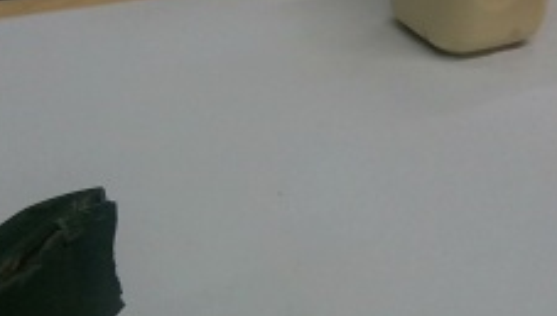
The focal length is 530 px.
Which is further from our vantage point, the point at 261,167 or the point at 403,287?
the point at 261,167

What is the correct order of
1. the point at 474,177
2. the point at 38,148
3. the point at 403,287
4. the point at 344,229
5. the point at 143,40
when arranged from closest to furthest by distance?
1. the point at 403,287
2. the point at 344,229
3. the point at 474,177
4. the point at 38,148
5. the point at 143,40

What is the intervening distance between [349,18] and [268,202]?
19.9 centimetres

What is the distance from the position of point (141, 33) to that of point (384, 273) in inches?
9.67

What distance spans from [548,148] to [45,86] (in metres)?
0.269

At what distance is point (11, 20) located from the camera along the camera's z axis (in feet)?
1.250

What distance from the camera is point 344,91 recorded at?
29.9 centimetres

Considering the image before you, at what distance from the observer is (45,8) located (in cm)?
45.4

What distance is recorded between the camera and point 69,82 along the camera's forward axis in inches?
12.37

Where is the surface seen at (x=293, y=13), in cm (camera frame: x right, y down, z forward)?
(1.1, -10.2, 38.6)

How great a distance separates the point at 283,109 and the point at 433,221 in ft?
0.353

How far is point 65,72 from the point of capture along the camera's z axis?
1.059ft

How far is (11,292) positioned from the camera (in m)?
0.065

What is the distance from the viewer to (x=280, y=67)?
32.2cm

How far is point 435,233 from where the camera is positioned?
0.210 metres

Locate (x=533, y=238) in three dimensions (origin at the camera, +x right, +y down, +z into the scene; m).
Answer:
(0.103, 0.033, 0.205)

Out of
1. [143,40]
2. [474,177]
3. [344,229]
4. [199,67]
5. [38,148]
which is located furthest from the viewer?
[143,40]

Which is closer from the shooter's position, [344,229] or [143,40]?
[344,229]

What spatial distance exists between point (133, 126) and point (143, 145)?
0.063 ft

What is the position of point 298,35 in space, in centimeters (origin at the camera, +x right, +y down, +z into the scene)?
(1.4, -8.0, 35.6)

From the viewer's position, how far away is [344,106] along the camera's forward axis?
0.940 feet

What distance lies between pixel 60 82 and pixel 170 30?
8.4cm
